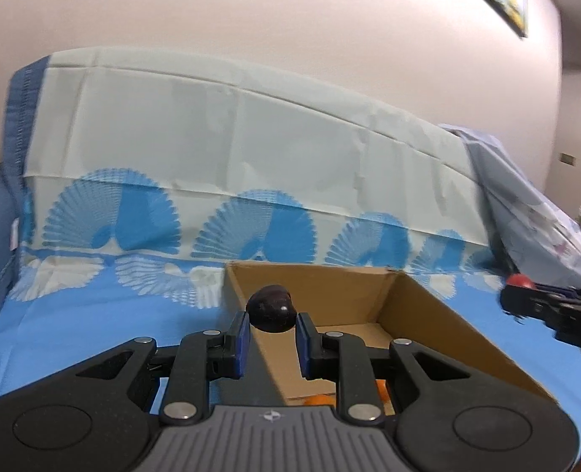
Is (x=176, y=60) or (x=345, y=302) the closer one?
(x=345, y=302)

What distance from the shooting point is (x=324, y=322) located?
18.98 inches

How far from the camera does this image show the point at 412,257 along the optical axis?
0.863 metres

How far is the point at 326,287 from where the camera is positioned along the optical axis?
45.4cm

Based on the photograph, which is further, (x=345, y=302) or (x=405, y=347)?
(x=345, y=302)

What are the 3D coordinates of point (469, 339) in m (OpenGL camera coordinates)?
(0.240, -0.135, -0.354)

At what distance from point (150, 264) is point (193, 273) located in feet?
0.288

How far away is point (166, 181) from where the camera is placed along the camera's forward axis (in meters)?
0.556

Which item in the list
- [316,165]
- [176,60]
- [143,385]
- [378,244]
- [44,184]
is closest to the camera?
[143,385]

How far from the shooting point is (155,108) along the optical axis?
52.3cm

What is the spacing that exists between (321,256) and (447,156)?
1.748 ft

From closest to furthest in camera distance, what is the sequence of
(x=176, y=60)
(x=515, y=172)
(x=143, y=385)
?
(x=143, y=385) → (x=176, y=60) → (x=515, y=172)

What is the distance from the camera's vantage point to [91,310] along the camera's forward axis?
1.291 ft

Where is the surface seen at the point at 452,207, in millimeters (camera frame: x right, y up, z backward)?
(519, 93, -909)

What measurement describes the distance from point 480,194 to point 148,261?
105.7 centimetres

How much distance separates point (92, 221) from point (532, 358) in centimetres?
96.7

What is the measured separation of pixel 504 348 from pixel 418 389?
2.249 ft

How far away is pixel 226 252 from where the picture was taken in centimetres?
63.1

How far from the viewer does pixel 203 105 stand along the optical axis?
1.845ft

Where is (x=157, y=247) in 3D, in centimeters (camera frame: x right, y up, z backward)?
(-25.7, -2.2, -57.1)

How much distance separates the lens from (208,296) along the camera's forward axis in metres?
0.513

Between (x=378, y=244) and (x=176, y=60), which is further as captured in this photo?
(x=378, y=244)

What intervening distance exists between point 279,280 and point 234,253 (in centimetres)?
24.2
